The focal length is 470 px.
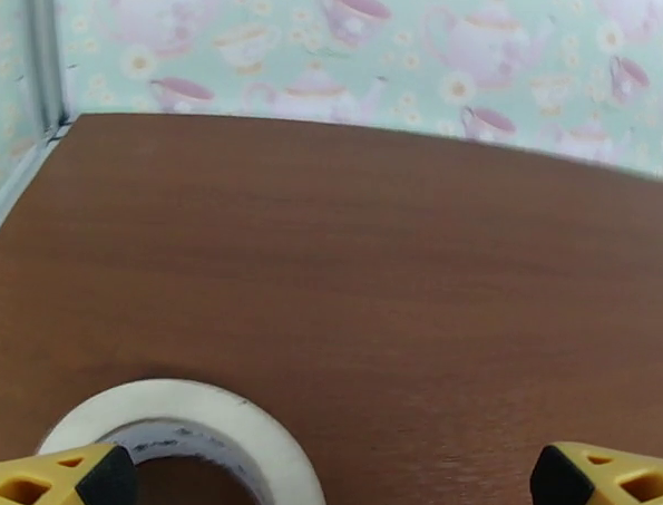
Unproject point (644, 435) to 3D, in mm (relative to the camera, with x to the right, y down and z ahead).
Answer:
(186, 111, 214)

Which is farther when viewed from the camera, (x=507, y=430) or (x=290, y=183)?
(x=290, y=183)

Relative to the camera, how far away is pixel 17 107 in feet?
1.144

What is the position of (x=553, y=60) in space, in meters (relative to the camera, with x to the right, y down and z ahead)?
(0.221, -0.191, 0.402)

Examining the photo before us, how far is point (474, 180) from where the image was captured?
37.7 cm

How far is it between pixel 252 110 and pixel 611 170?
1.256ft

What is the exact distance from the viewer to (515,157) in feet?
1.373

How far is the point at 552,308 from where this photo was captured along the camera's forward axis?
0.929 feet

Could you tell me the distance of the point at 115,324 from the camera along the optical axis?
0.233 meters

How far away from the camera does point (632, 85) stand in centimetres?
41.7

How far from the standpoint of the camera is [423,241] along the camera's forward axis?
0.314m

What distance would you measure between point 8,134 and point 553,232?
483 mm

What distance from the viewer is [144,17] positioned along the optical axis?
0.352 m

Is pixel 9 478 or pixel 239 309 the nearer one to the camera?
pixel 9 478

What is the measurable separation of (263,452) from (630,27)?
1.652 ft

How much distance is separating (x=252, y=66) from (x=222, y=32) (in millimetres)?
43

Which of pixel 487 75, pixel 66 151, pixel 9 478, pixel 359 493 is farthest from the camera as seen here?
pixel 487 75

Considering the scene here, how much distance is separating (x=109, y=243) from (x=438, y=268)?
0.211 metres

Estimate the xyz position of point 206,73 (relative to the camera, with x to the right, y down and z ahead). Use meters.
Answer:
(-0.115, -0.162, 0.396)

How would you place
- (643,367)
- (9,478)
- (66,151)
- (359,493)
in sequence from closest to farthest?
1. (9,478)
2. (359,493)
3. (643,367)
4. (66,151)

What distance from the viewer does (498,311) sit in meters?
0.275

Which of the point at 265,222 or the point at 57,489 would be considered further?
the point at 265,222

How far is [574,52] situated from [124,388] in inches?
18.62
